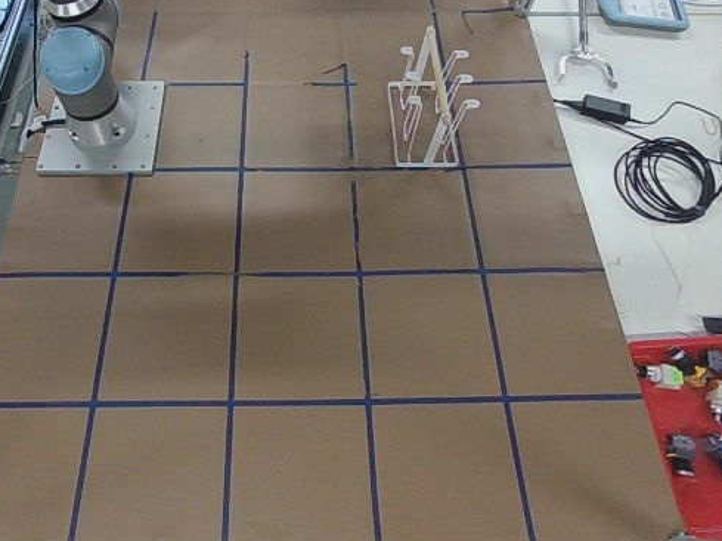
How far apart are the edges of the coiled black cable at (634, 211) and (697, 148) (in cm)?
23.4
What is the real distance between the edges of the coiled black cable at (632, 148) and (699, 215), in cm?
19.6
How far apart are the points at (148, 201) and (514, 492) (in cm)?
84.8
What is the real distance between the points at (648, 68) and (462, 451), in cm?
111.0
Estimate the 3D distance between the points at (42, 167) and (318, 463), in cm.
81.9
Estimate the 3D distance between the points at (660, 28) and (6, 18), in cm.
238.7
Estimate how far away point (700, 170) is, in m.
1.25
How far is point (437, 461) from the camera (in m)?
0.90
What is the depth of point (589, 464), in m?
0.89
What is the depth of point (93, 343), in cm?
99.7
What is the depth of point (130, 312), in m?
1.03
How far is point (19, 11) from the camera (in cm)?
238.0
